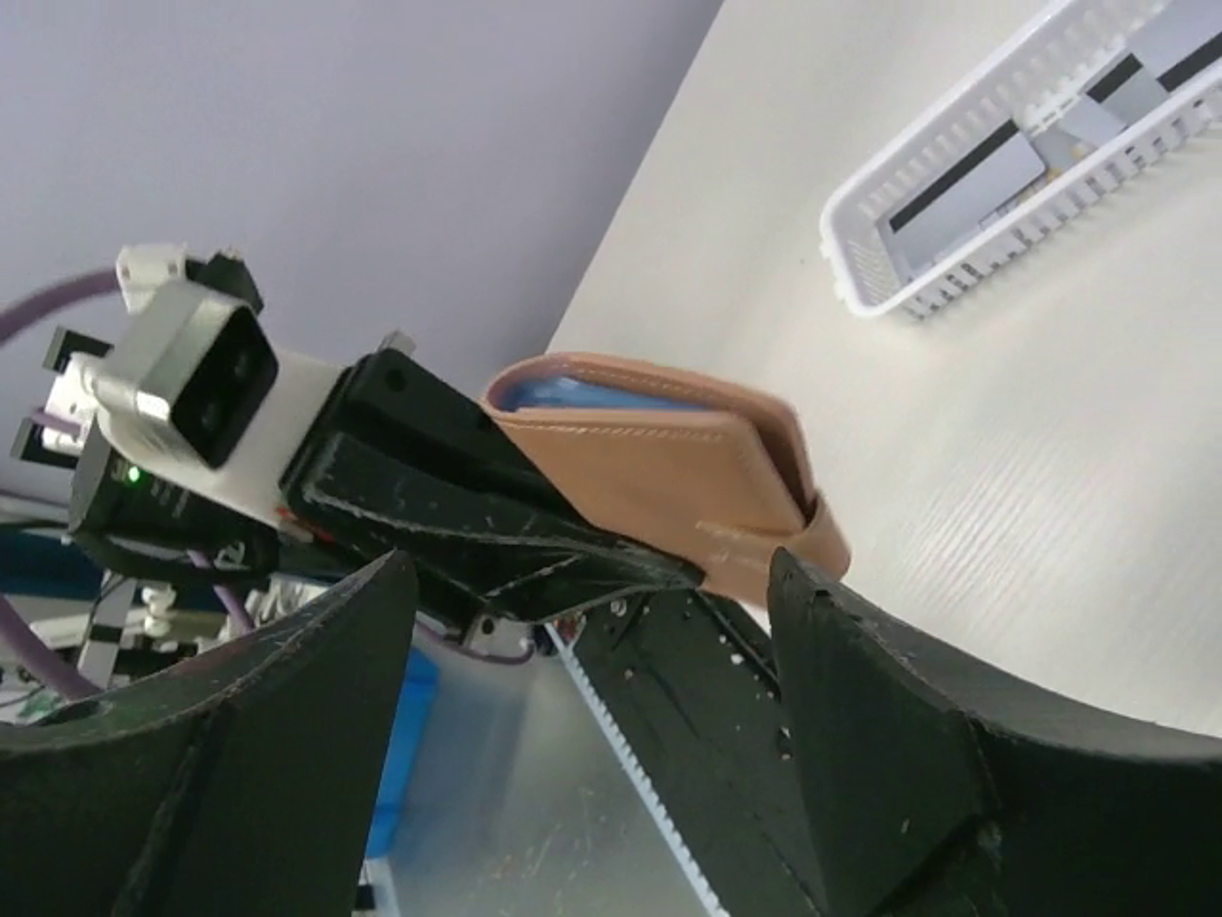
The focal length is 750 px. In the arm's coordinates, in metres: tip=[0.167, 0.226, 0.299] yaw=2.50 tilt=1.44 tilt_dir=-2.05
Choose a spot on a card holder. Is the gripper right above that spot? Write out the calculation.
Card holder: pixel (711, 486)
Going straight down, the gripper lands at: (1128, 716)
Gap right in the picture ≈ 0.008 m (measured in the arm's xy plane; from this camera angle, the point appears left of the landing spot)
Gap up in the picture ≈ 0.024 m
Picture right, in the arm's axes = (cos(yaw), sin(yaw)) = (cos(2.50), sin(2.50)) = (-0.801, 0.598)
Picture up, in the arm's axes = (-sin(yaw), cos(yaw)) = (-0.598, -0.801)
Move = gap right · picture right + gap up · picture up = 0.008 · (-0.801, 0.598) + 0.024 · (-0.598, -0.801) = (-0.021, -0.014) m
Target = tip + move = (0.167, 0.226) + (-0.021, -0.014) = (0.146, 0.212) m
Length of the move = √((-0.021)² + (-0.014)²) = 0.025 m
Lined up (within 0.02 m)? 0.025 ≥ 0.02, so no
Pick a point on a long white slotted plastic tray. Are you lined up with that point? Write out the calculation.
Long white slotted plastic tray: pixel (1037, 75)
Going straight down, the gripper lands at: (1128, 716)
Gap right in the picture ≈ 0.062 m (measured in the arm's xy plane; from this camera angle, the point appears left of the landing spot)
Gap up in the picture ≈ 0.330 m
Picture right, in the arm's axes = (cos(yaw), sin(yaw)) = (cos(2.50), sin(2.50)) = (-0.801, 0.598)
Picture up, in the arm's axes = (-sin(yaw), cos(yaw)) = (-0.598, -0.801)
Move = gap right · picture right + gap up · picture up = 0.062 · (-0.801, 0.598) + 0.330 · (-0.598, -0.801) = (-0.247, -0.227) m
Target = tip + move = (0.167, 0.226) + (-0.247, -0.227) = (-0.080, -0.001) m
Length of the move = √((-0.247)² + (-0.227)²) = 0.335 m
Lined up (within 0.02 m)? 0.335 ≥ 0.02, so no
